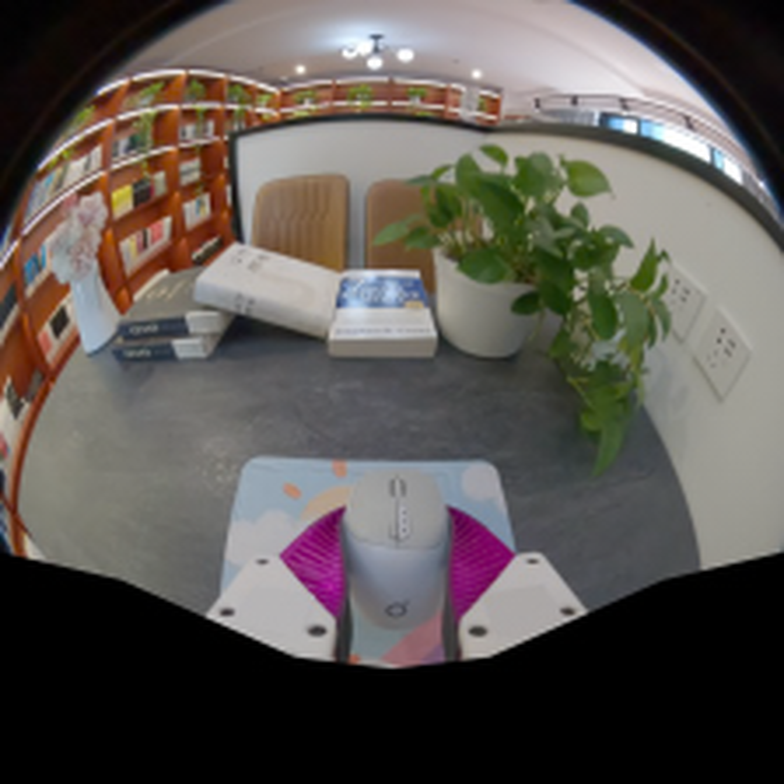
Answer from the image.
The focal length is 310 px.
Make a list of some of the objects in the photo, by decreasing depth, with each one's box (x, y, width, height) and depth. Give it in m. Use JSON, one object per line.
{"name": "brown chair", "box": [252, 175, 98, 95], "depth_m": 1.070}
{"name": "brown chair", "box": [364, 178, 70, 116], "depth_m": 0.823}
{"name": "book", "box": [329, 270, 109, 87], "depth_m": 0.422}
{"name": "book", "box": [192, 242, 148, 98], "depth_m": 0.399}
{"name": "book", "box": [112, 326, 116, 34], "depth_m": 0.370}
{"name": "book", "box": [119, 270, 115, 70], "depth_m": 0.370}
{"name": "white vase", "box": [434, 248, 98, 109], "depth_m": 0.366}
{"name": "light blue mouse pad", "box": [220, 455, 294, 210], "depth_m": 0.256}
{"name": "potted green plant", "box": [374, 144, 298, 328], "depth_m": 0.246}

